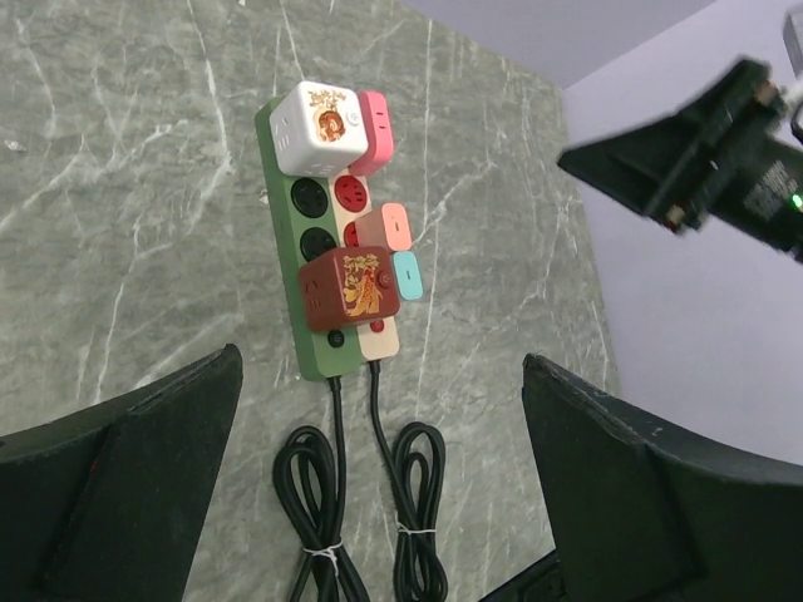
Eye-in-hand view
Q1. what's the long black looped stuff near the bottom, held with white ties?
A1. those are the power strips' cords, bundled up.

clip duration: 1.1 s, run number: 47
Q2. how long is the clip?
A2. 1.1 s

Q3. What is the distance between the camera and the dark red cube plug at x=348, y=286? Tell me briefly.
A3. About 361 millimetres.

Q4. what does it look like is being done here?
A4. it looks like a robot is plugging cube-shaped plugs into power strips or pulling them out.

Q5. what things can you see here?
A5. two power strips, cube-shaped plugs, bundled black cords, gripper parts

